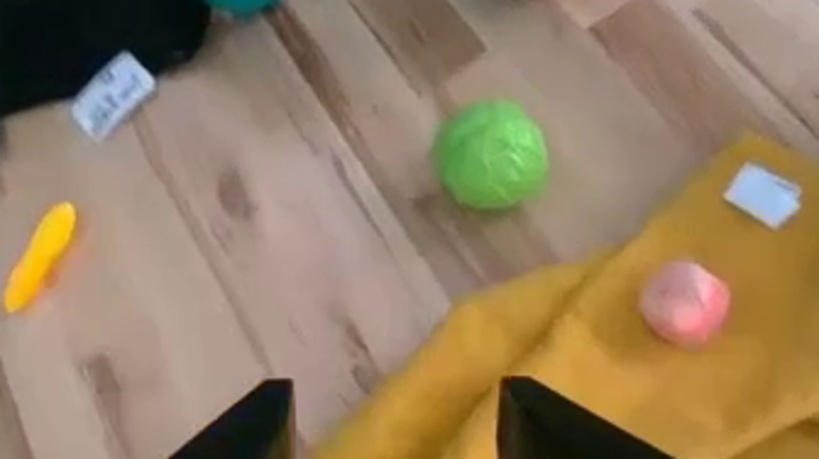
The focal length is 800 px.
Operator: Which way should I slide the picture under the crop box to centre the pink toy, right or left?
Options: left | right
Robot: left
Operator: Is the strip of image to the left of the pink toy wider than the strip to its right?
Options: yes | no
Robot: yes
